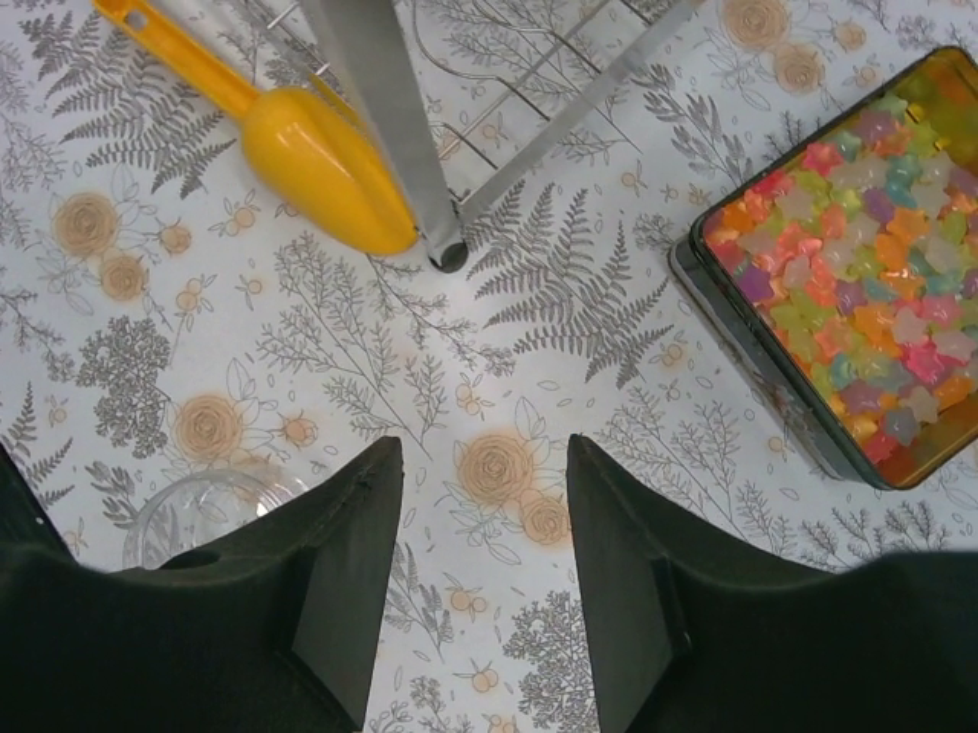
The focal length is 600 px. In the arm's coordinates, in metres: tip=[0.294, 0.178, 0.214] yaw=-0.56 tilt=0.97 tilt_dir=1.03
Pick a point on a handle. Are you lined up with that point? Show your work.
Handle: pixel (205, 72)
Spot straight below the gripper: (494, 441)
Error right in the image: about -0.171 m
Error up in the image: about 0.214 m
Image right, in the arm's axes = (cos(yaw), sin(yaw)) = (cos(-0.56), sin(-0.56)) = (0.847, -0.531)
Image up, in the arm's axes = (-sin(yaw), cos(yaw)) = (0.531, 0.847)
Move = error right * image right + error up * image up = -0.171 * (0.847, -0.531) + 0.214 * (0.531, 0.847) = (-0.031, 0.272) m
Target = tip + move = (0.294, 0.178) + (-0.031, 0.272) = (0.263, 0.450) m
Length of the move = sqrt((-0.031)^2 + 0.272^2) = 0.274 m
Lined up (within 0.02 m)? 0.274 >= 0.02, so no
